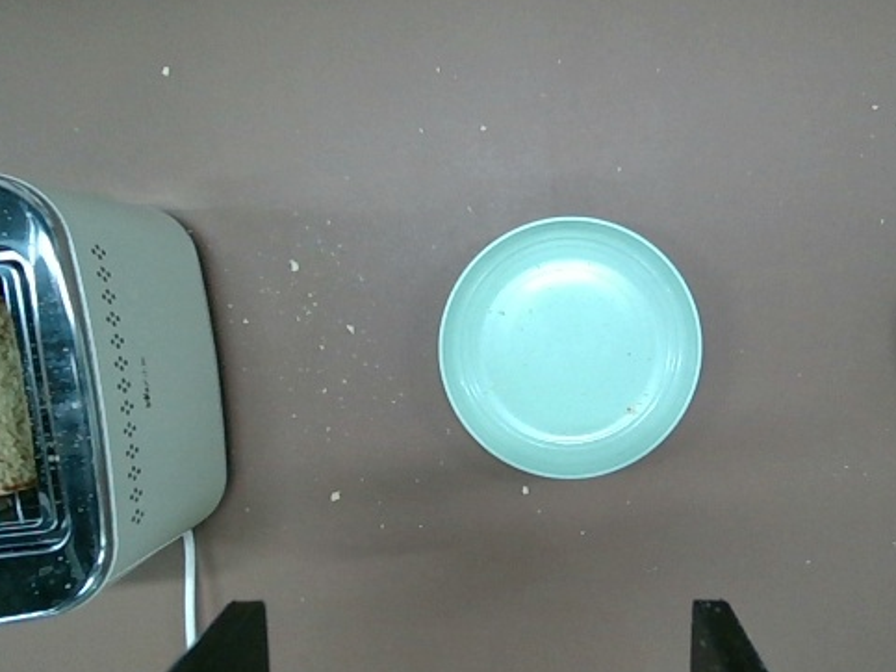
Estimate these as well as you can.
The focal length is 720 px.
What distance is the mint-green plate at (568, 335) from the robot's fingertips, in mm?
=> around 403 millimetres
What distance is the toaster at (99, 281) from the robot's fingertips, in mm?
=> around 353 millimetres
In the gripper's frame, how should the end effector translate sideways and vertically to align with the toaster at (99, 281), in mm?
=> left by 235 millimetres, up by 76 millimetres
